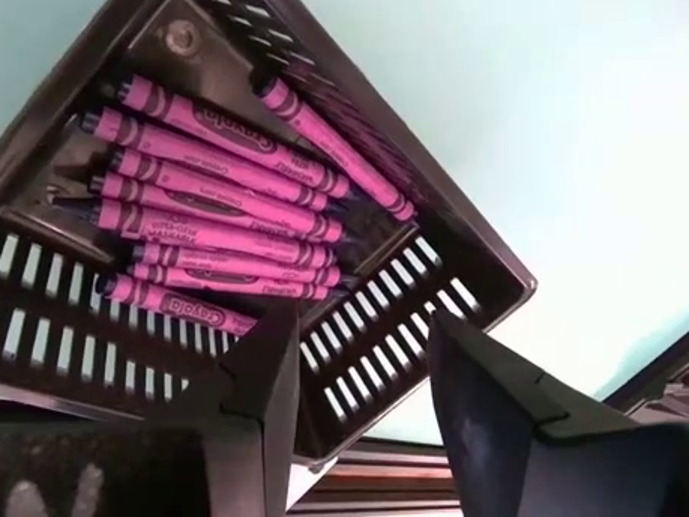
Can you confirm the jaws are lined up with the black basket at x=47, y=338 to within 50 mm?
Nope
